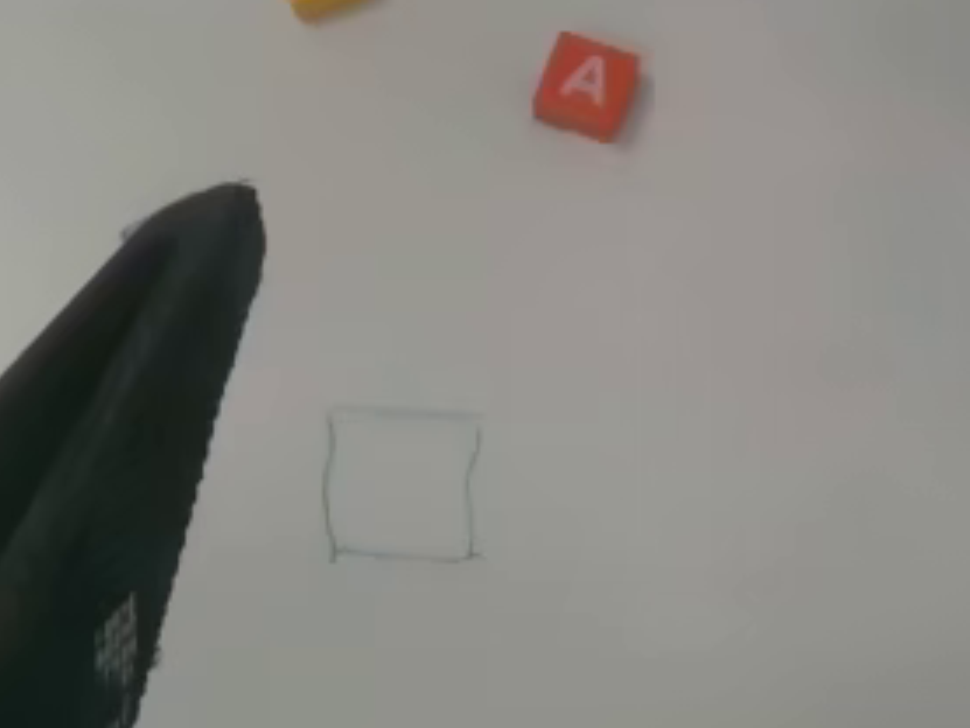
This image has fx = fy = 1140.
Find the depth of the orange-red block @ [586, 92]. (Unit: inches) It's roughly 15.6 inches from the lens.
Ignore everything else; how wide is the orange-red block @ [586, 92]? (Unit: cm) Best guess: 3.3 centimetres.
